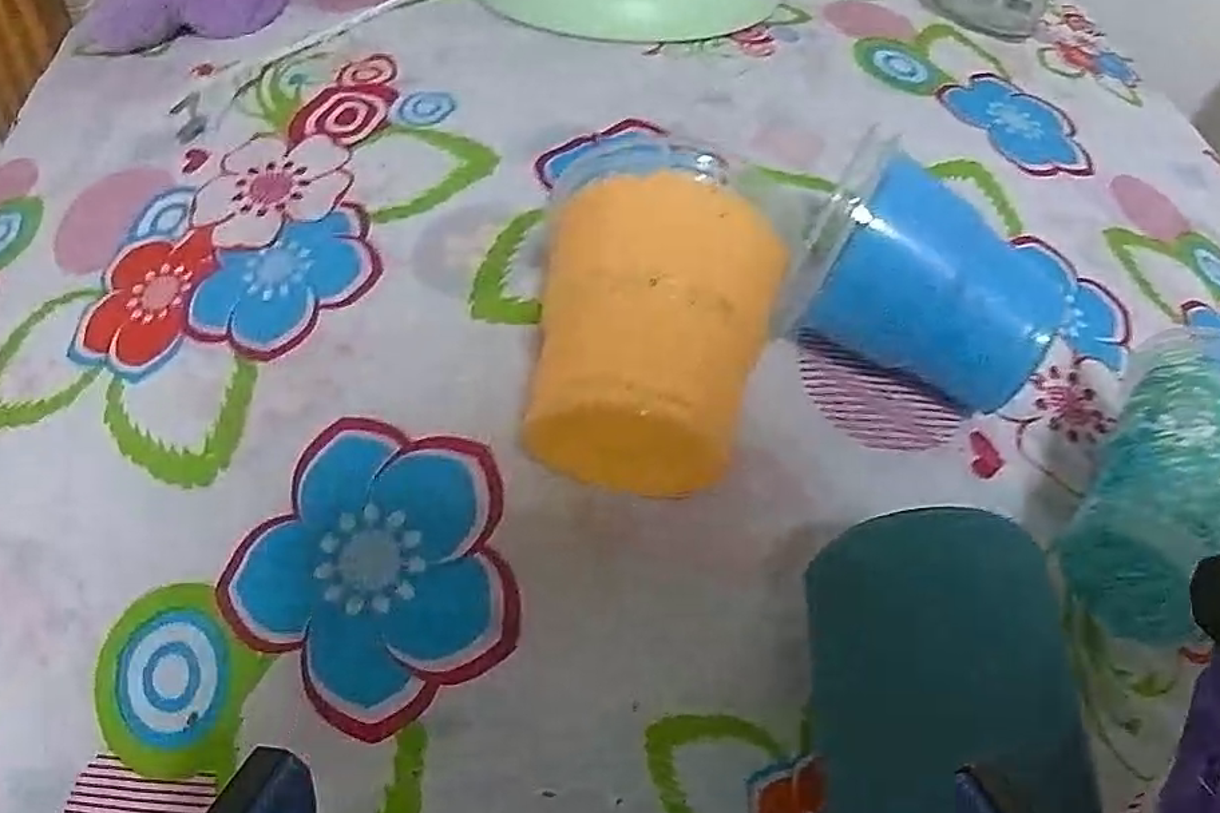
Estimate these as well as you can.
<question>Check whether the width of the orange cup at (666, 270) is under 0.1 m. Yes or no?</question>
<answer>Yes</answer>
